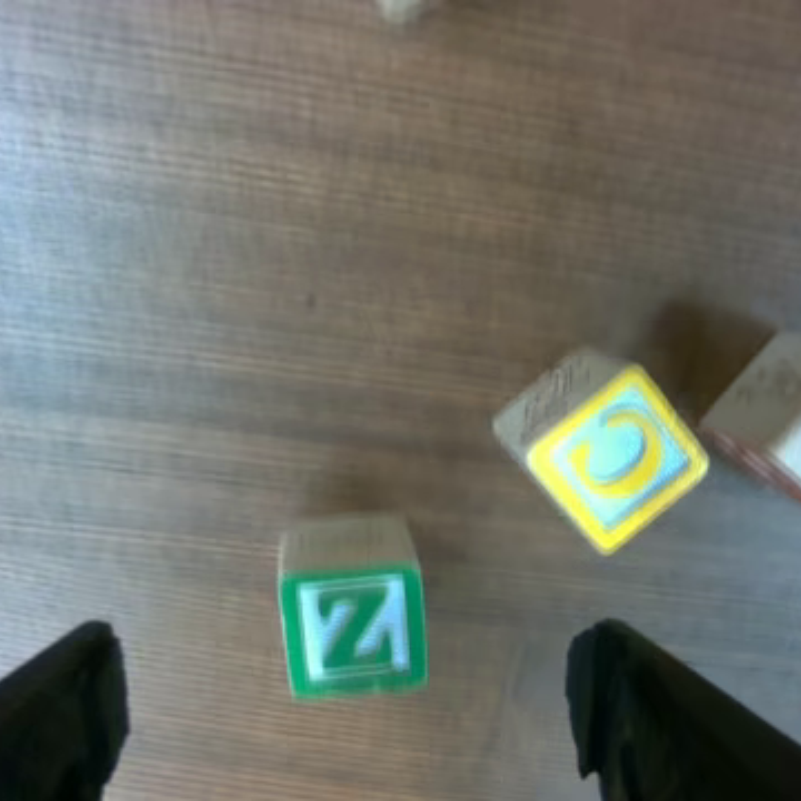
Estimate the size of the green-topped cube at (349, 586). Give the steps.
Real span ≈ 4.0 cm
Endpoints: (344, 518), (358, 693)
Span in the image = √((358 - 344)² + (693 - 518)²) = 176 px
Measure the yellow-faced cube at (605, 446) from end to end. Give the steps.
Real span ≈ 4.0 cm
Endpoints: (545, 374), (660, 512)
Span in the image = √((660 - 545)² + (512 - 374)²) = 180 px
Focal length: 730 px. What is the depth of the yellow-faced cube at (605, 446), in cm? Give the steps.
Distance from the camera = focal length × real span / span in the image = 730 × 4.0 / 180 = 16.2 cm
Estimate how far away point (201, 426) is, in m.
0.175
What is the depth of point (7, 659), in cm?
18.4
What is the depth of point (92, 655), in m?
0.085
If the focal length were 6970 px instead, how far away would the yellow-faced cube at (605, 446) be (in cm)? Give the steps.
Distance from the camera = focal length × real span / span in the image = 6970 × 4.0 / 180 = 154.9 cm
